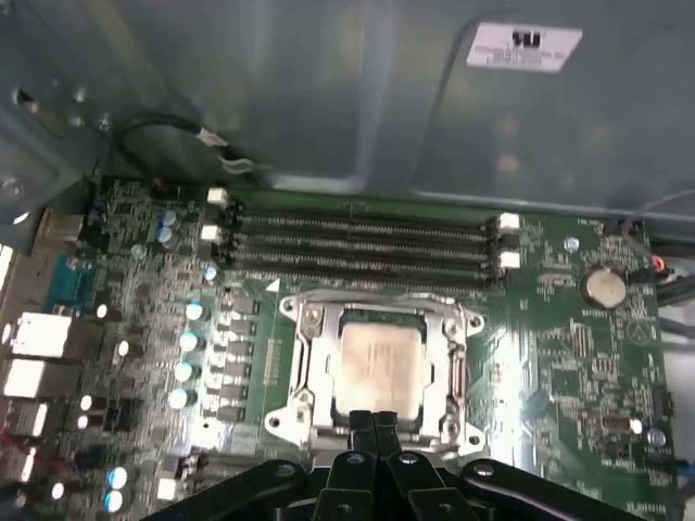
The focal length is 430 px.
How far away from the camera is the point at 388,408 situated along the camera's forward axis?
198mm

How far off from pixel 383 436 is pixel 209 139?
14.6 cm

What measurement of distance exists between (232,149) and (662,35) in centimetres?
16.8

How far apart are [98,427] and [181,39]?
169 mm

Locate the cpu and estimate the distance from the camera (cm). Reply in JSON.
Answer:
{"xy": [377, 368], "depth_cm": 20.2}

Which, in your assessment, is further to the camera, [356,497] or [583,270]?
[583,270]

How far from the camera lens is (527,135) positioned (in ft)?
0.565

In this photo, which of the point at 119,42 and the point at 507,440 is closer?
the point at 119,42

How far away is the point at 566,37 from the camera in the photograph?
0.125 meters

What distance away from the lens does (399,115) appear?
0.168 meters

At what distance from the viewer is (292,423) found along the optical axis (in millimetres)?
200

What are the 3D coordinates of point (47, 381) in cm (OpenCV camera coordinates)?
(-12.8, 5.0, 18.3)

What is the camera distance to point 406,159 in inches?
7.77

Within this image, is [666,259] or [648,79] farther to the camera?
[666,259]

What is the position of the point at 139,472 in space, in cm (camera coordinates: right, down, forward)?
(-9.4, 9.5, 19.5)

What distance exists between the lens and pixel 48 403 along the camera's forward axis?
0.619ft

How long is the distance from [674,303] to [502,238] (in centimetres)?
11.1

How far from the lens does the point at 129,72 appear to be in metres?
0.158
